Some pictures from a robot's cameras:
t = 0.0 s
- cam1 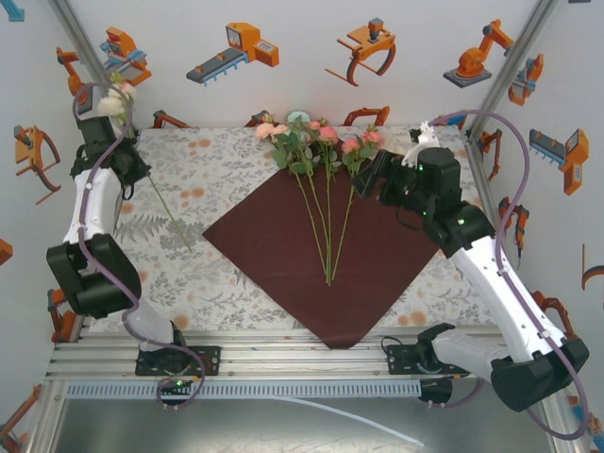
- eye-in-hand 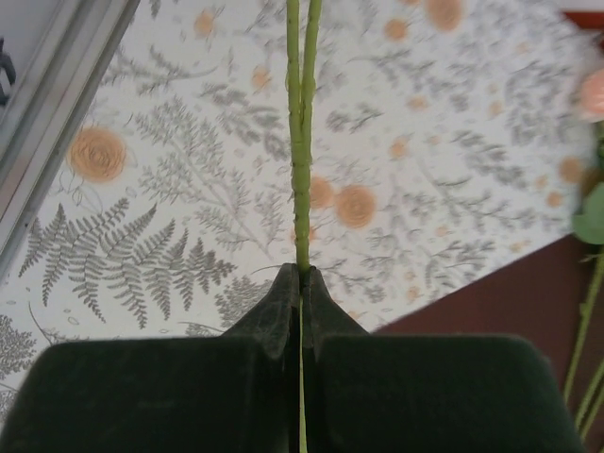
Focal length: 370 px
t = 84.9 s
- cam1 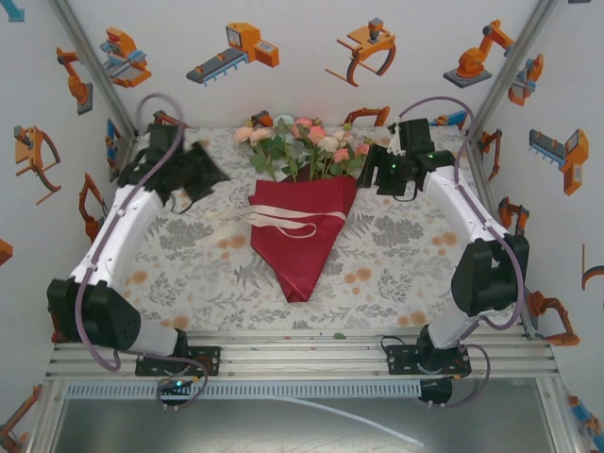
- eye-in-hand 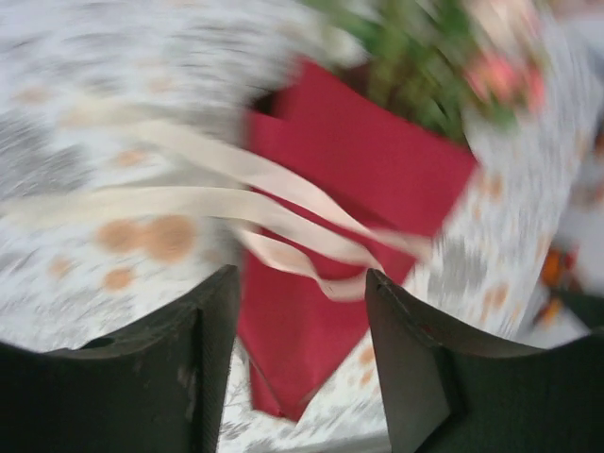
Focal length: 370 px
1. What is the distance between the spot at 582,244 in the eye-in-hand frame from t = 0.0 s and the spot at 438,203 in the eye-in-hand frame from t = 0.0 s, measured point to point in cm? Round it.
20
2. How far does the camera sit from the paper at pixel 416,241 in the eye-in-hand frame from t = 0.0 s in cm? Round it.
36
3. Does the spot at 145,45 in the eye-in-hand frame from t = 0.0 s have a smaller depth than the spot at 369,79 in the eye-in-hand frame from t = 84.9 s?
yes
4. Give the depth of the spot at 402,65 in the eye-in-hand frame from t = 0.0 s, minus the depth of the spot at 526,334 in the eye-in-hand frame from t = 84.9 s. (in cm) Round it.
-47
